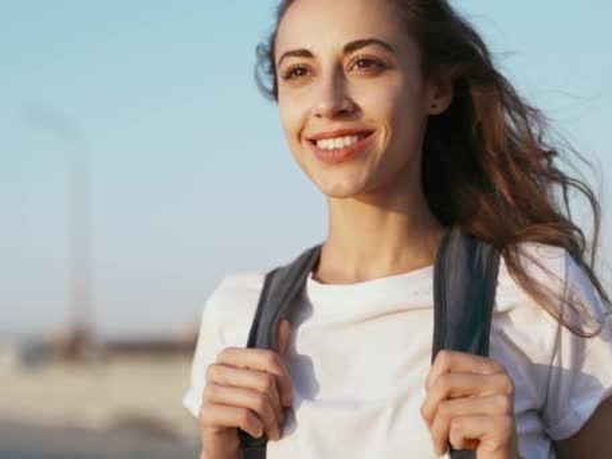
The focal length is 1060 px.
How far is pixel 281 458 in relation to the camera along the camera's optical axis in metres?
2.49

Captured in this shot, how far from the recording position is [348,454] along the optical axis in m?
2.40

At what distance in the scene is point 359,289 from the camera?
2610mm

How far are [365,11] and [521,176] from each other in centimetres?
60

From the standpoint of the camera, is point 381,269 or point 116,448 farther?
point 116,448

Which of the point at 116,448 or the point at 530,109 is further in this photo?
the point at 116,448

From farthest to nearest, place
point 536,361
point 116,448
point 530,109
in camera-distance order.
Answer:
point 116,448 > point 530,109 > point 536,361

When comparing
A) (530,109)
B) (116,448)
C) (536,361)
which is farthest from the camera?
(116,448)

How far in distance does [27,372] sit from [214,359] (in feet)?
111

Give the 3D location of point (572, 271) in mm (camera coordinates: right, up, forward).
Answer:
(620, -98, 2479)

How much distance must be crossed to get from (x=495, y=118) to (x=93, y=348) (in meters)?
36.0

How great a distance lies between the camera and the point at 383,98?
254 cm

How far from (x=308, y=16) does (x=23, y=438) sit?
10.8 metres

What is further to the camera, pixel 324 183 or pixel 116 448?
pixel 116 448

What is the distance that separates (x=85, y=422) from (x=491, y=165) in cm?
1668

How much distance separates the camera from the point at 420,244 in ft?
8.98

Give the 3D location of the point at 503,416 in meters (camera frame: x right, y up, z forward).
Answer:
(0.41, -0.39, 2.20)

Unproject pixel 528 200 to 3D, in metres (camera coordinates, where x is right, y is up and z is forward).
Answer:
(0.58, 0.08, 2.77)

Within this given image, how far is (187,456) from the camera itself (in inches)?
417

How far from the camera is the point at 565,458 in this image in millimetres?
2491

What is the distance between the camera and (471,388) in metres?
2.20

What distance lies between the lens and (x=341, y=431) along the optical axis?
7.93ft

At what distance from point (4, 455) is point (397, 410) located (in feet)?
29.4
